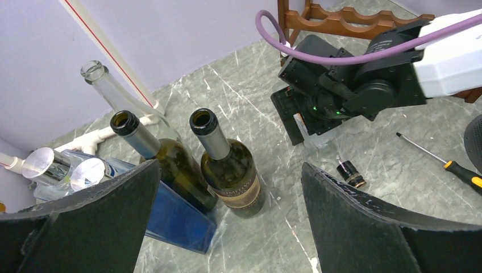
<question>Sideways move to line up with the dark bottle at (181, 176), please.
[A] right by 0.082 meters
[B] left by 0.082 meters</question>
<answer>[B] left by 0.082 meters</answer>
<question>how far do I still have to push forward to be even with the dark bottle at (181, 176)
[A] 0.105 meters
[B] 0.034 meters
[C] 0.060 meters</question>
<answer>[A] 0.105 meters</answer>
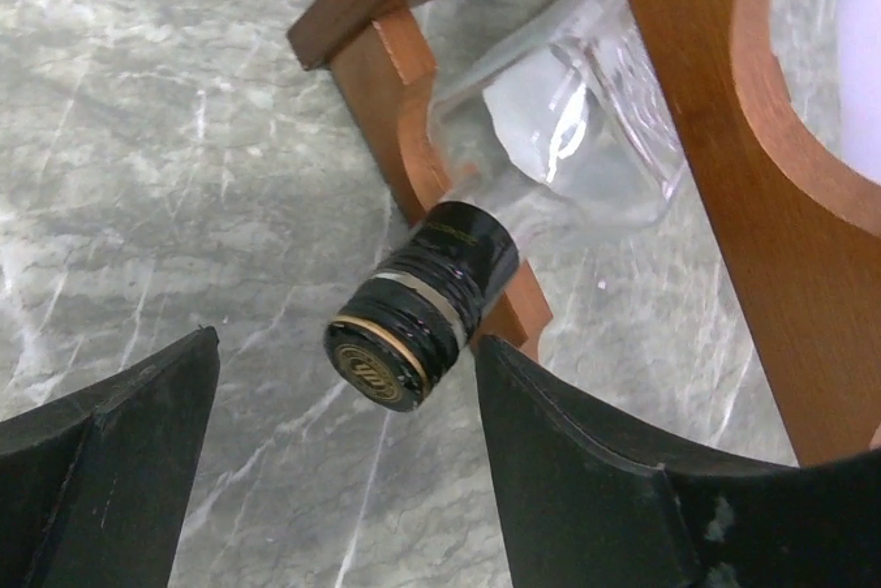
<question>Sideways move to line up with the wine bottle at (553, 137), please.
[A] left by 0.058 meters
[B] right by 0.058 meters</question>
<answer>[B] right by 0.058 meters</answer>
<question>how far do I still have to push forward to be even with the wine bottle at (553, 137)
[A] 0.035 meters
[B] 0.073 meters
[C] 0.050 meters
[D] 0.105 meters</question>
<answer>[C] 0.050 meters</answer>
